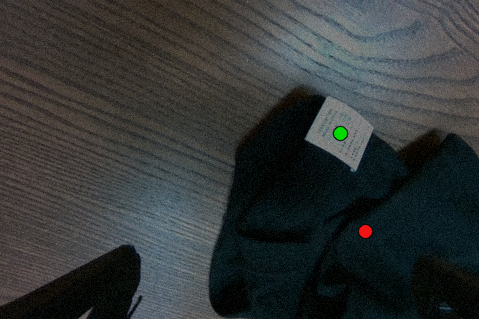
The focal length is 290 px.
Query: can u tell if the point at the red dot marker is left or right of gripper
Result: Right.
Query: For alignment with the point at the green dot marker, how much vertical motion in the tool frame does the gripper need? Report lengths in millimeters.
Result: Up 12mm.
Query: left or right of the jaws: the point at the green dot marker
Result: Right.
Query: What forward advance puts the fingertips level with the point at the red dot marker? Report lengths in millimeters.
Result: 88mm.
